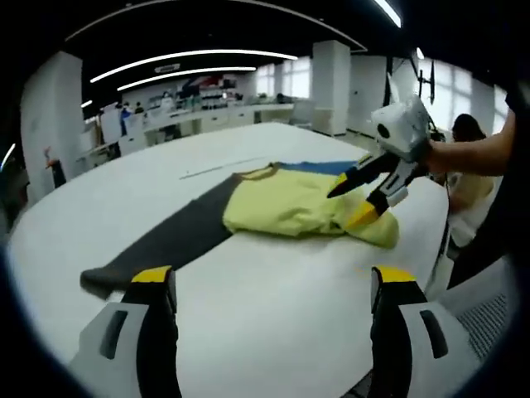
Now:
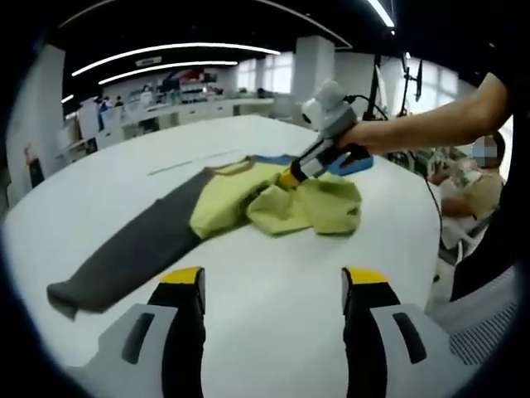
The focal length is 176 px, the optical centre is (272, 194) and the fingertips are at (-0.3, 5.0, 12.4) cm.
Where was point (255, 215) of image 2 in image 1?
[281, 215]
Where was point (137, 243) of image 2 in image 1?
[176, 236]
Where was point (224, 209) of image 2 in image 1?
[254, 210]
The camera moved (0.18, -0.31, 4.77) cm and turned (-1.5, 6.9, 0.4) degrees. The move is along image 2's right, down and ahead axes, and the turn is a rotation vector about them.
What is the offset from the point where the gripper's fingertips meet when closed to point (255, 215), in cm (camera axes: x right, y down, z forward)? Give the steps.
In image 1: (281, 215)
Lens distortion: small
With the camera's turn undone = (281, 215) rotated by (1.5, -6.9, -0.4) degrees = (260, 210)
Parallax in x = 260 - 255 = 5 px, too small to triangulate
Depth by eye ~ 24.6 cm
Right of the camera = (x - centre x) * depth / focal length = (255 - 272) * 24.6 / 176 = -2.4 cm
Down from the camera = (y - centre y) * depth / focal length = (215 - 194) * 24.6 / 176 = 2.9 cm
From the fingertips = (right, down, depth) - fingertips = (-2.4, 2.9, 24.6) - (-0.3, 5.0, 12.4) = (-2.1, -2.1, 12.2) cm
Between the fingers? no
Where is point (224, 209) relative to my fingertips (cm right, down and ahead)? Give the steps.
In image 1: (254, 210)
Lens distortion: small
With the camera's turn undone = (254, 210) rotated by (1.5, -6.9, -0.4) degrees = (232, 206)
Parallax in x = 232 - 224 = 8 px, too small to triangulate
Depth by eye ~ 24.0 cm
Right of the camera ~ -6.8 cm
Down from the camera ~ 2.1 cm
From the fingertips = (right, down, depth) - fingertips = (-6.8, 2.1, 24.0) - (-0.3, 5.0, 12.4) = (-6.5, -2.9, 11.6) cm
Between the fingers? no
